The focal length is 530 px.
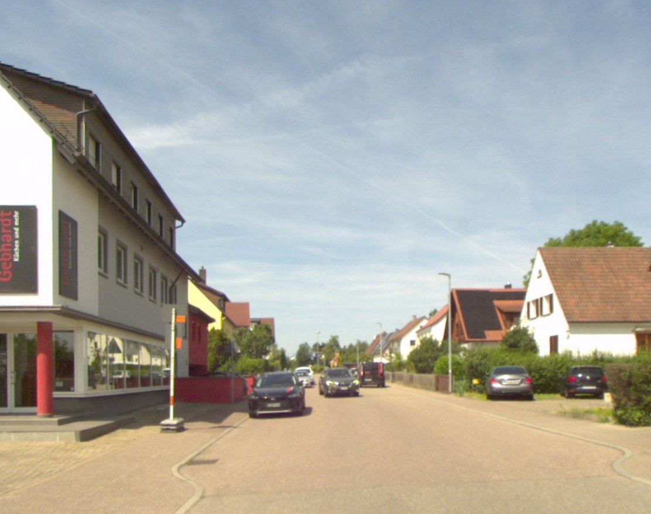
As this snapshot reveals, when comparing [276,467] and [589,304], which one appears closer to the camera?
[276,467]

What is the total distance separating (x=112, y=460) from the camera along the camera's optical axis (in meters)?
9.52

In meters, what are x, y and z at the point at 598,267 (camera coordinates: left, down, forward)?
(-17.53, 0.91, 35.13)

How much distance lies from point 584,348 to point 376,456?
2600 centimetres

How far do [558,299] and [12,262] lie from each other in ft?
98.6

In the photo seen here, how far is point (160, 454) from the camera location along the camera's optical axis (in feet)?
33.7

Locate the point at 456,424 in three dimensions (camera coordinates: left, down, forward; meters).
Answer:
(-3.71, 4.73, 14.46)

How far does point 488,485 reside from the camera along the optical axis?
6.85 meters

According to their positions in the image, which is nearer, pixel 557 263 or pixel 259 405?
pixel 259 405

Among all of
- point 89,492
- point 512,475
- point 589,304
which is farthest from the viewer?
point 589,304

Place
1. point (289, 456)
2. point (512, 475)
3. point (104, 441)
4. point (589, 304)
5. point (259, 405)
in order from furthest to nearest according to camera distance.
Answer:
point (589, 304), point (259, 405), point (104, 441), point (289, 456), point (512, 475)

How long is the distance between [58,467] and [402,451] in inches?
251

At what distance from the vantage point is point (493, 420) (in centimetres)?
1504

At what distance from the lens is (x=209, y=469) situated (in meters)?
8.97

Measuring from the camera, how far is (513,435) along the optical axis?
11945mm

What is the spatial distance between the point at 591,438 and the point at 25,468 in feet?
36.4

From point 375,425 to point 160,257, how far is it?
42.7 ft

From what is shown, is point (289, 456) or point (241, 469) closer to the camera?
point (241, 469)

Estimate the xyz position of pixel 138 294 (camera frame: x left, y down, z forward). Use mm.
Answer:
(6826, 1451, 19566)

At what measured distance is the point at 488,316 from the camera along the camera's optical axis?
52132mm

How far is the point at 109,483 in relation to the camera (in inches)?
302

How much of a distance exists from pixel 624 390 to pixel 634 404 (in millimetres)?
387

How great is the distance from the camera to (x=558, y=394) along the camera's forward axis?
85.8 feet
